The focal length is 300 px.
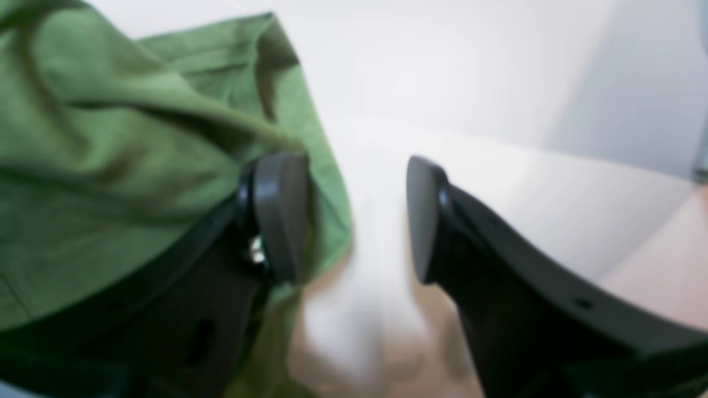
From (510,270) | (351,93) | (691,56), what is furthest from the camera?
(691,56)

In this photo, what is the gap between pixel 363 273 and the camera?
160 millimetres

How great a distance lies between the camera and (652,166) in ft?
0.71

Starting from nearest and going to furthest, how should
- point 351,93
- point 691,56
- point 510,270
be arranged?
point 510,270, point 351,93, point 691,56

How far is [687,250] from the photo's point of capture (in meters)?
0.26

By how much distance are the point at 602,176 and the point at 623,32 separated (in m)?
0.09

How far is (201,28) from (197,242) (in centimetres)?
8.9

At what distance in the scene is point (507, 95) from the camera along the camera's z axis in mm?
163

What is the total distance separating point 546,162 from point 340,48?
138 mm

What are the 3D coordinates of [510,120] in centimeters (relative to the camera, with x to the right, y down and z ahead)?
(8.6, -4.3, 16.7)

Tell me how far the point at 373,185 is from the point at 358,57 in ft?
0.20

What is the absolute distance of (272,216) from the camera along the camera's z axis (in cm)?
8.4

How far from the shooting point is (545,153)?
0.18 metres

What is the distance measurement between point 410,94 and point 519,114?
68 millimetres

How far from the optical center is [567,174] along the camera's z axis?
0.19 metres

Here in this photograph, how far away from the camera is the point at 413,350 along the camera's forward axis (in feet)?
0.60

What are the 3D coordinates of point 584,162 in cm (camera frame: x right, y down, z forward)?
(14.6, -2.4, 19.2)

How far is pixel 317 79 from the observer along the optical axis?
0.433 feet

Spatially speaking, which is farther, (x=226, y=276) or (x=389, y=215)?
(x=389, y=215)

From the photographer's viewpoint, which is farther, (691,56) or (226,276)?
(691,56)

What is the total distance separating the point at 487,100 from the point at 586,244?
13.5cm

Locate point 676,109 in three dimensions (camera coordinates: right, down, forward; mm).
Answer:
(229, -64, 212)

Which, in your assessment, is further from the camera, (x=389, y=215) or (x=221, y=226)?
(x=389, y=215)
